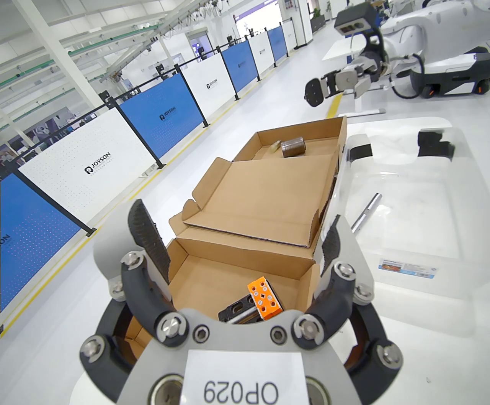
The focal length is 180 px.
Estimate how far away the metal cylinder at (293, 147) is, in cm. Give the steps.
Real size ≈ 6.7 cm
Endpoints: (282, 151), (305, 144)
Size in pixels = √((305 - 282)² + (151 - 144)²) = 24 px
Depth = focal length · real size / size in pixels = 180 · 6.7 / 24 = 50.2 cm
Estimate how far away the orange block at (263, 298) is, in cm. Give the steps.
Real size ≈ 3.2 cm
Endpoints: (254, 303), (274, 293)
Size in pixels = √((274 - 254)² + (303 - 293)²) = 22 px
Depth = focal length · real size / size in pixels = 180 · 3.2 / 22 = 26.2 cm
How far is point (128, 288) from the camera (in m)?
0.073
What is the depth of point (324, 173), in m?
0.407
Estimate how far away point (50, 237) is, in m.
2.099
